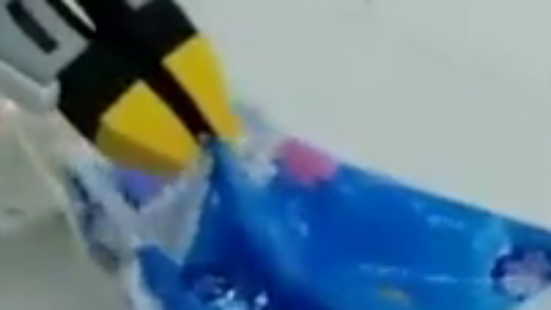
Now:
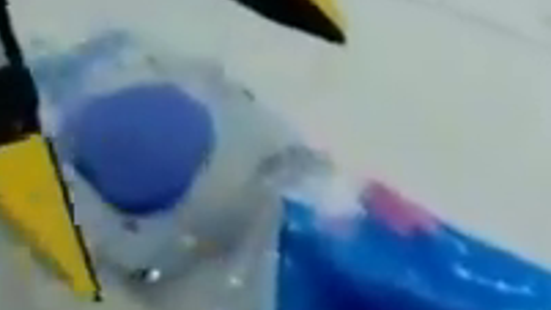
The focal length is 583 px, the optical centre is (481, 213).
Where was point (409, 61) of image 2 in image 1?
[420, 110]
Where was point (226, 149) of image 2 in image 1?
hidden
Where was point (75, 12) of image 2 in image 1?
hidden
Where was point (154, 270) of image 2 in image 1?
hidden
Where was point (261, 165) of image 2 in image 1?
hidden
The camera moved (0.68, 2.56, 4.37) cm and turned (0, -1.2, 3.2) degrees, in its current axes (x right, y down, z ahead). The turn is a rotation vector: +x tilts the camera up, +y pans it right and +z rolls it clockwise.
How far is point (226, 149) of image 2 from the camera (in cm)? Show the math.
Same point in image 1: hidden, so can't triangulate
Depth ≈ 26.5 cm
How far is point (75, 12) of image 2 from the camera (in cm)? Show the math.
Same point in image 1: hidden, so can't triangulate
Depth ≈ 41.6 cm
